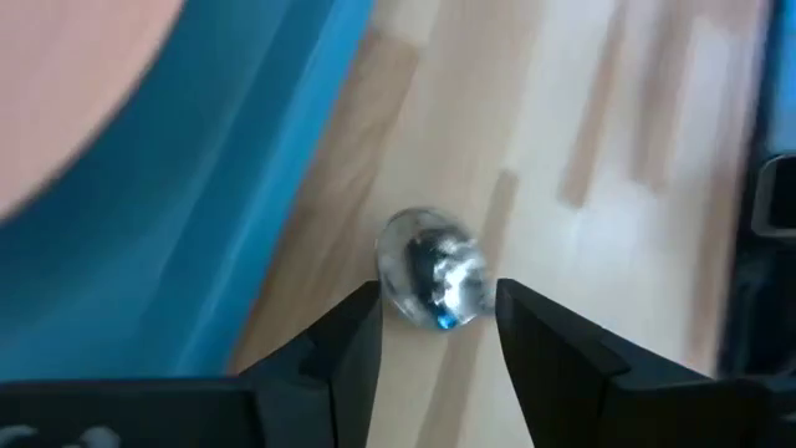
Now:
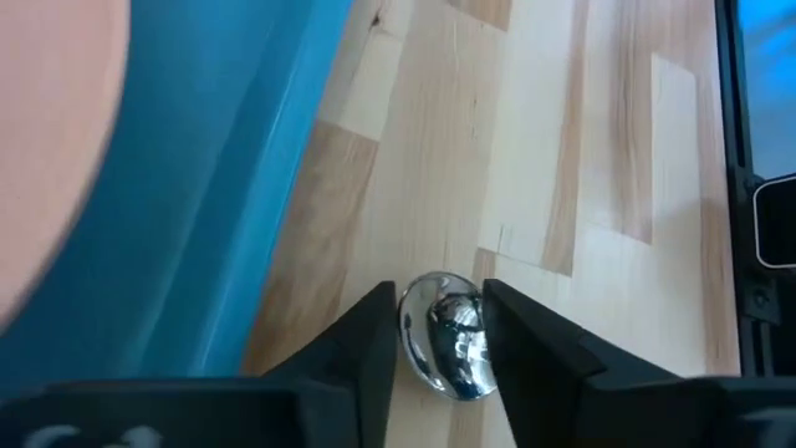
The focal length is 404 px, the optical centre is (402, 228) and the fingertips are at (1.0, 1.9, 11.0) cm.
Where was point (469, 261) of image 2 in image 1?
[491, 184]
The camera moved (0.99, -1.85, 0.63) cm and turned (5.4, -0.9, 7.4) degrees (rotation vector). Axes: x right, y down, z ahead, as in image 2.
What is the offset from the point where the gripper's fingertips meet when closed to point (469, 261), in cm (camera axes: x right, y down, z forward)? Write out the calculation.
In image 1: (491, 184)
Lens distortion: small
Corrected for the turn = (491, 184) rotated by (-5.4, 0.9, -7.4) degrees = (493, 211)
Parallax in y = 211 - 261 = -50 px
Pixels from centre = 211 - 228 = -17 px
Depth = (focal length * move down - pixels from centre * move ahead) / parallax = (404 * (-1.85) - (-17) * 0.63) / (-50) = (-747.4 - (-10.71)) / (-50) = -736.69 / (-50) = 14.7 cm
Right of the camera = (x - centre x) * depth / focal length = (469 - 402) * 14.7 / 404 = 2.4 cm
Down from the camera = (y - centre y) * depth / focal length = (261 - 228) * 14.7 / 404 = 1.2 cm
Offset = (right, down, depth) - fingertips = (2.4, 1.2, 14.7) - (1.0, 1.9, 11.0) = (1.4, -0.7, 3.7) cm
Between the fingers? no
